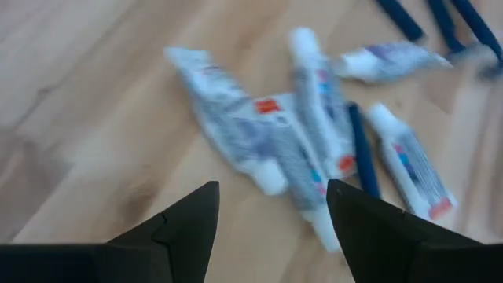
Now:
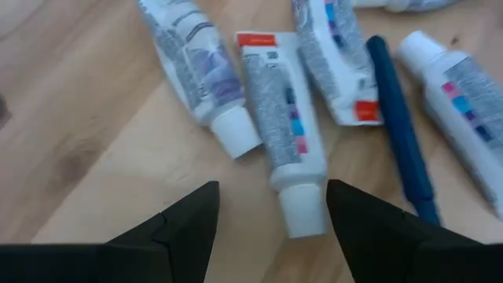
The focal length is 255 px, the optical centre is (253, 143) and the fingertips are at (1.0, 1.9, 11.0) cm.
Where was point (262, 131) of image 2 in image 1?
[287, 179]
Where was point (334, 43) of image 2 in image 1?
[327, 114]
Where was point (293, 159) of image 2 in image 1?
[317, 200]
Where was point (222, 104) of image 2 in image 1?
[263, 161]
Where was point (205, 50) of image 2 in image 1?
[245, 120]
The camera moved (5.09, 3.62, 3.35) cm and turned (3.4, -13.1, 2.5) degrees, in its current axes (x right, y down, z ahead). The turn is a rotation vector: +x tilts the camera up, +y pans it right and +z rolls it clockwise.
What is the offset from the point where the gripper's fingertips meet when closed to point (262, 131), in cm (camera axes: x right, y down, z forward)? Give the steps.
Same point in image 1: (287, 179)
Lens distortion: small
Without the rotation = (287, 179) rotated by (-3.4, 13.1, -2.5) degrees = (352, 194)
Disparity in x = 352 - 262 = 90 px
Pixels from centre = 352 - 253 = 99 px
Depth = (focal length * move right - pixels from centre * move ahead) / disparity = (255 * 5.09 - 99 * 3.35) / 90 = (1297.95 - 331.65) / 90 = 966.3 / 90 = 10.7 cm
Right of the camera = (x - centre x) * depth / focal length = (262 - 253) * 10.7 / 255 = 0.4 cm
Down from the camera = (y - centre y) * depth / focal length = (131 - 143) * 10.7 / 255 = -0.5 cm
From the fingertips = (right, down, depth) - fingertips = (0.4, -0.5, 10.7) - (1.0, 1.9, 11.0) = (-0.6, -2.4, -0.3) cm
Between the fingers? no
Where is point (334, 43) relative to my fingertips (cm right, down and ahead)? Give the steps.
Same point in image 1: (327, 114)
Lens distortion: small
Without the rotation = (327, 114) rotated by (-3.4, 13.1, -2.5) degrees = (394, 122)
Disparity in y = 122 - 43 = 79 px
Pixels from centre = 122 - 143 = -21 px
Depth = (focal length * move down - pixels from centre * move ahead) / disparity = (255 * 3.62 - (-21) * 3.35) / 79 = (923.1 - (-70.35)) / 79 = 993.45 / 79 = 12.6 cm
Right of the camera = (x - centre x) * depth / focal length = (334 - 253) * 12.6 / 255 = 4.0 cm
Down from the camera = (y - centre y) * depth / focal length = (43 - 143) * 12.6 / 255 = -4.9 cm
From the fingertips = (right, down, depth) - fingertips = (4.0, -4.9, 12.6) - (1.0, 1.9, 11.0) = (3.0, -6.8, 1.6) cm
Between the fingers? no
